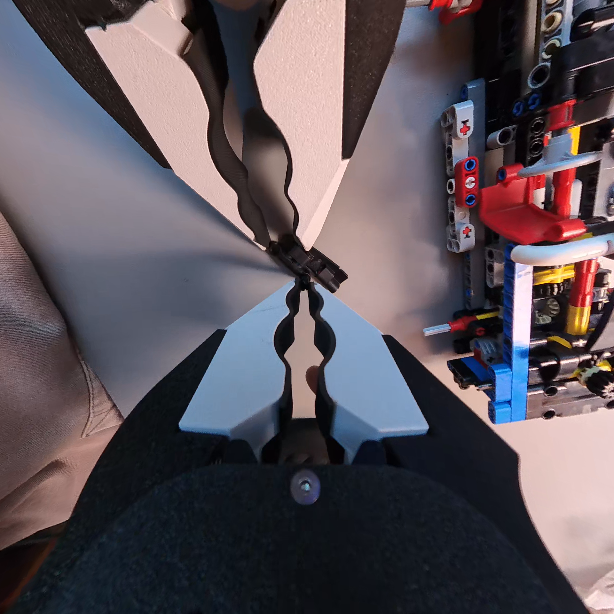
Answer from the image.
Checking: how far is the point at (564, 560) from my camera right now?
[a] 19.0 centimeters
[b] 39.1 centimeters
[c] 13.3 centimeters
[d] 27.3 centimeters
d
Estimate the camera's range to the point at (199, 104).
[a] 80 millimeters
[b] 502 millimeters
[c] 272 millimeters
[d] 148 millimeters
a
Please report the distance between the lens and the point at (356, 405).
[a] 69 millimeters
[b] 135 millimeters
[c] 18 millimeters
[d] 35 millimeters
a
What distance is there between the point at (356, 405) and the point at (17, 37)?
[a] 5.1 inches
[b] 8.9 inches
b
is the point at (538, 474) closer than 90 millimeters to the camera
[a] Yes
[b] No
b
